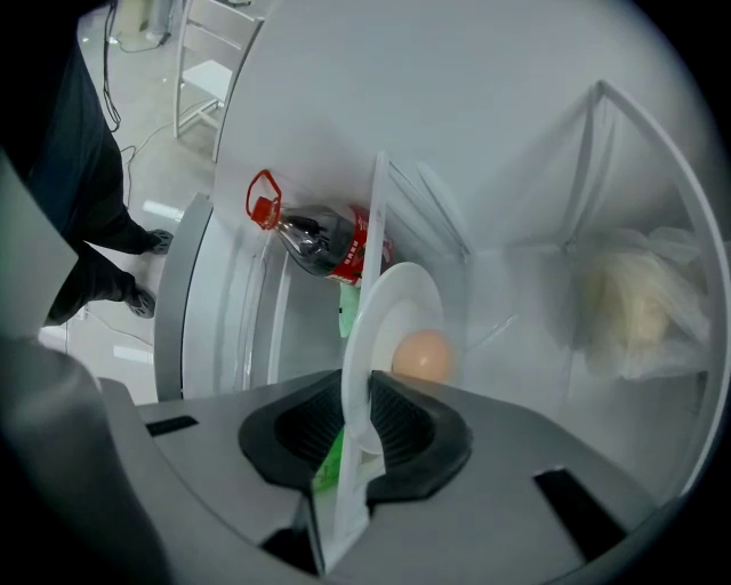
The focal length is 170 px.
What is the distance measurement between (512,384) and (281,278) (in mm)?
425

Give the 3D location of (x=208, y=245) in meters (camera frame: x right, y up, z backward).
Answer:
(-0.304, 0.085, -0.261)

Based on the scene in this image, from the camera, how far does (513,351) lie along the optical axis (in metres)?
0.243

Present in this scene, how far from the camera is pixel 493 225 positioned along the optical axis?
0.222 m

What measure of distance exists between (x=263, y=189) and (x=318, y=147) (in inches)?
4.13

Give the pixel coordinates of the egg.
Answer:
(423, 357)

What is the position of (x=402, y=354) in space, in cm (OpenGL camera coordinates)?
(2.8, -5.1, -12.6)

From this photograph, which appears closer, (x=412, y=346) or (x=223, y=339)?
(x=412, y=346)

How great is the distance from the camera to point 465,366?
0.293m

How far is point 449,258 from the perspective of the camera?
34.2 cm

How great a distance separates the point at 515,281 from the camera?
26.1 cm

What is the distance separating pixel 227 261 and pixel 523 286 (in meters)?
0.565

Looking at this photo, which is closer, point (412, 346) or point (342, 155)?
point (412, 346)

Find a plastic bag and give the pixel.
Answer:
[640, 301]

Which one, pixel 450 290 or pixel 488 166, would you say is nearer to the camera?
pixel 488 166

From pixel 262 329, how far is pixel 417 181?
1.037ft

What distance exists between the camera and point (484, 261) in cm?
30.4

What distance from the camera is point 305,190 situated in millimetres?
203

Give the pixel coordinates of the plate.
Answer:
(394,301)

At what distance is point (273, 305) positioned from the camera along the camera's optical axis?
0.783 feet
